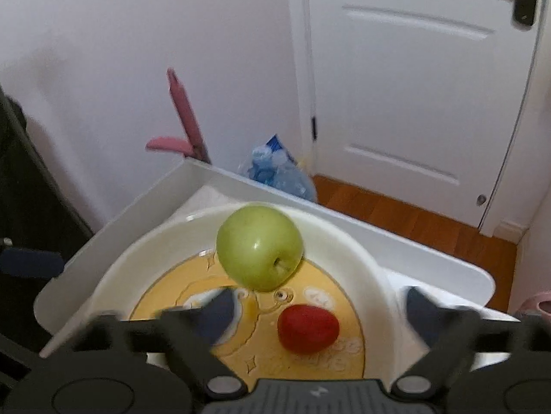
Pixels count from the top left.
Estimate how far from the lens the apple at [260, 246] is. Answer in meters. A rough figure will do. Around 0.19 m.
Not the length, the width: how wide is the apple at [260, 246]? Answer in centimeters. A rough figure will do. Around 6 cm.
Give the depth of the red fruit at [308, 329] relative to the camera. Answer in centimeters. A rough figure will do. Around 18 cm.
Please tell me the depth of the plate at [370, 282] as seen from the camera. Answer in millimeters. Around 193 mm.
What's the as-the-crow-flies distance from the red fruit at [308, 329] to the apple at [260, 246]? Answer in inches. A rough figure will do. Around 2 in.
